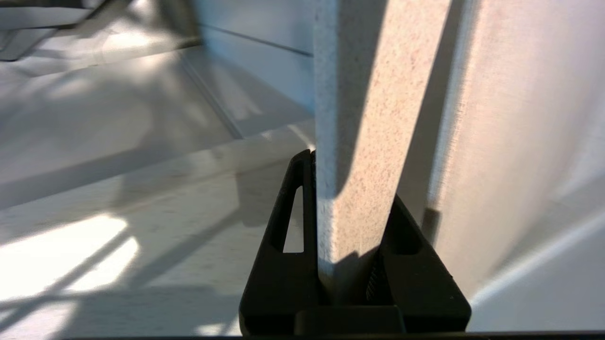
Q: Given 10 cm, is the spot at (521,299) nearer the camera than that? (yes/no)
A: no
